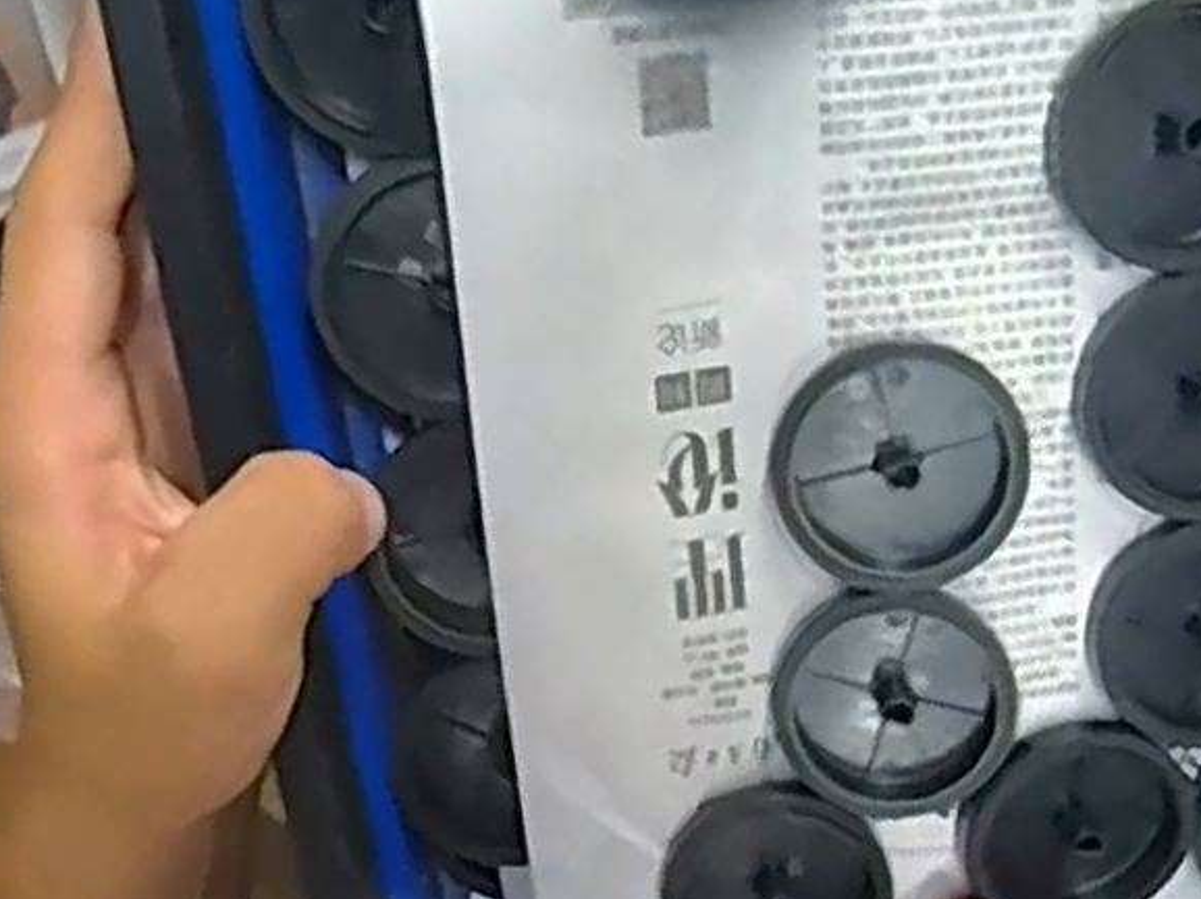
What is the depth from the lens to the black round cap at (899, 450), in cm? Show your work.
Edge pixels: (767, 464), (1028, 464)
Physical size across the view ≈ 5.6 cm
Apparent size = 1028 - 767 = 261 px
Focal length ≈ 1470 px
Depth = focal length · physical size / apparent size = 1470 · 5.6 / 261 = 31.5 cm
